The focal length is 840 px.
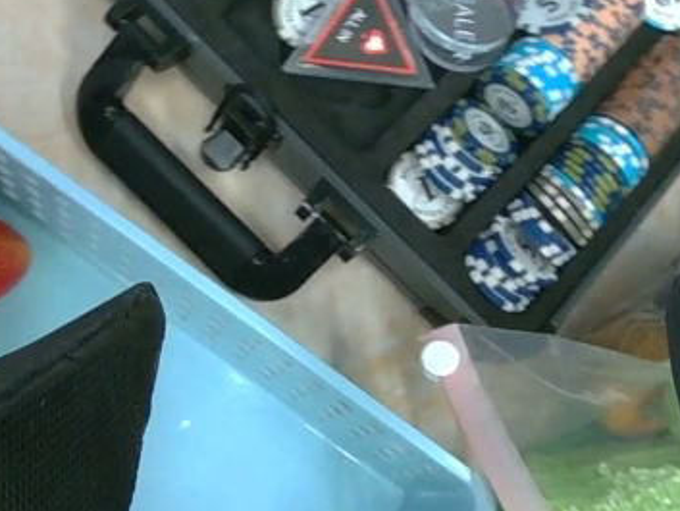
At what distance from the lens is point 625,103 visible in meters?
0.398

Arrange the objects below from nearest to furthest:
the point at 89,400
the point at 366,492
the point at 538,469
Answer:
the point at 89,400, the point at 538,469, the point at 366,492

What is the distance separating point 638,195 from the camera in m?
0.404

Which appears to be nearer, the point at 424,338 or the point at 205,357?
the point at 205,357

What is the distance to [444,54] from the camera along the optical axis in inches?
15.33

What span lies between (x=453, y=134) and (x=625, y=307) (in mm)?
140

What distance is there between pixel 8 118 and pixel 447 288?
21.9 centimetres

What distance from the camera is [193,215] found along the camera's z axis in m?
0.388

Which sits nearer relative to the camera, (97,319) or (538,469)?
(97,319)

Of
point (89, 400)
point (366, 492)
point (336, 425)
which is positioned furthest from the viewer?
point (366, 492)

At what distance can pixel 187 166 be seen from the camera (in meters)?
0.407

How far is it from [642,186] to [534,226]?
0.072m

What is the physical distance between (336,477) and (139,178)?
164mm

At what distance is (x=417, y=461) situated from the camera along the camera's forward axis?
0.340 metres

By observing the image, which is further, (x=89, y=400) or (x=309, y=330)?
(x=309, y=330)

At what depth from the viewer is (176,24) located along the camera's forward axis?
1.220 feet

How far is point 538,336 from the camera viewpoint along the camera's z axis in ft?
1.182

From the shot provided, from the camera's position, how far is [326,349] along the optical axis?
16.08 inches

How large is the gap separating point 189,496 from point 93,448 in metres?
0.271

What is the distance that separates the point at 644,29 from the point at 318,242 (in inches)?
8.32

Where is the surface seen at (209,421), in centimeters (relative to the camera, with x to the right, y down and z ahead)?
(-5.8, 7.3, 38.7)

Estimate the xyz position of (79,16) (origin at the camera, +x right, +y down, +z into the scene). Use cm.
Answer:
(-12.8, -11.9, 41.6)

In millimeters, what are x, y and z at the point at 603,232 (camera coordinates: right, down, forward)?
(129, -11, 395)
